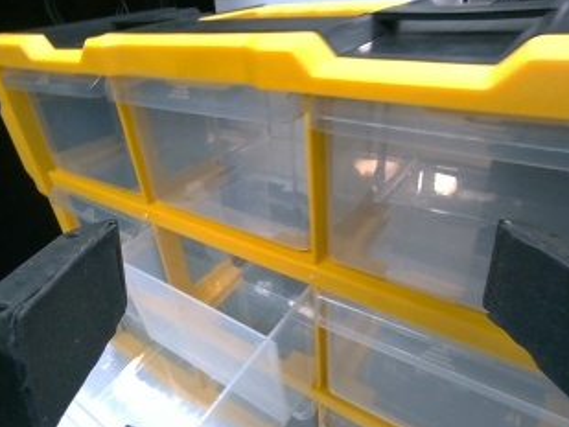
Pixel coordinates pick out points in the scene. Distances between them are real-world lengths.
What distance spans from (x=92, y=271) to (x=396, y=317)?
5.19 inches

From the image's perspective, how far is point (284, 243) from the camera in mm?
200

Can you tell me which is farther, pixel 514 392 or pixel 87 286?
pixel 514 392

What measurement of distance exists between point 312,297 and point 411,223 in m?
0.068

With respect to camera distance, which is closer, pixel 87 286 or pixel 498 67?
pixel 87 286

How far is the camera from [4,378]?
0.191 ft

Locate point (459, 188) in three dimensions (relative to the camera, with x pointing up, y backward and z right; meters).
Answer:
(0.008, -0.138, 0.059)

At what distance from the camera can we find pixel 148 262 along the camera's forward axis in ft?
0.861

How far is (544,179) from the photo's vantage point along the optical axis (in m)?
0.121

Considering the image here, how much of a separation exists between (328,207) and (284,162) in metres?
0.027

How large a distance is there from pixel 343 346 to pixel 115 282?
15.2cm

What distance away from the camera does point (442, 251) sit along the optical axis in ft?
0.502

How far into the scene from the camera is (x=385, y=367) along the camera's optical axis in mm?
202

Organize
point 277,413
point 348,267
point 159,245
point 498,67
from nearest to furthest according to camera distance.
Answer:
point 498,67
point 348,267
point 277,413
point 159,245

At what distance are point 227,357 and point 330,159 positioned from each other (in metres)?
0.126

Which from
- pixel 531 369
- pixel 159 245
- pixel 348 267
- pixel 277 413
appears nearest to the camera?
pixel 531 369

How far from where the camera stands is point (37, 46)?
22.8 centimetres

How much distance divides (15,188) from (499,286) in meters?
1.528

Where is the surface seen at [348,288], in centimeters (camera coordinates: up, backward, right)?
(-3.3, -18.1, 2.9)

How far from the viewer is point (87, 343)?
77mm

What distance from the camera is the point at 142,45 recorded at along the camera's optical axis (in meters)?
0.175

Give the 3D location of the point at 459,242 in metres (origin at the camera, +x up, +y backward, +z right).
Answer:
(-0.010, -0.147, 0.063)

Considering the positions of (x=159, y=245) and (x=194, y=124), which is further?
(x=159, y=245)
